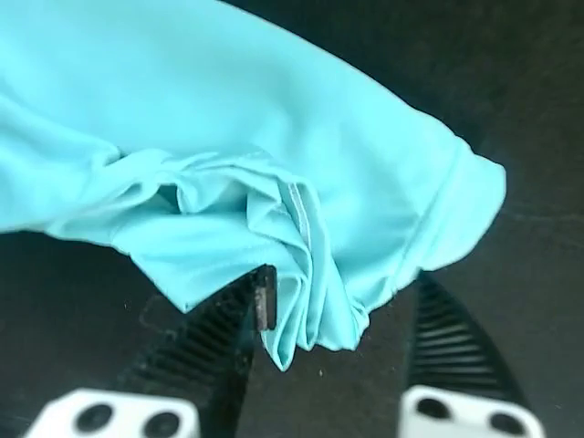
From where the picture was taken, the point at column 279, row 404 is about 27.3 centimetres away.
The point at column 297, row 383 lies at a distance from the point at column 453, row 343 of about 18.9 centimetres.
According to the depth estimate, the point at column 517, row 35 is 17.3 centimetres from the camera.
